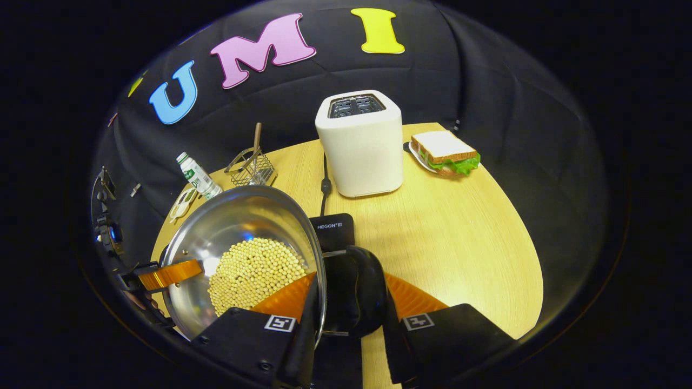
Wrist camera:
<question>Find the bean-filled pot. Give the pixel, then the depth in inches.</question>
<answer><216, 237>, 8.4 inches</answer>
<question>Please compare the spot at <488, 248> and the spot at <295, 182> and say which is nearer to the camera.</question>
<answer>The spot at <488, 248>.</answer>
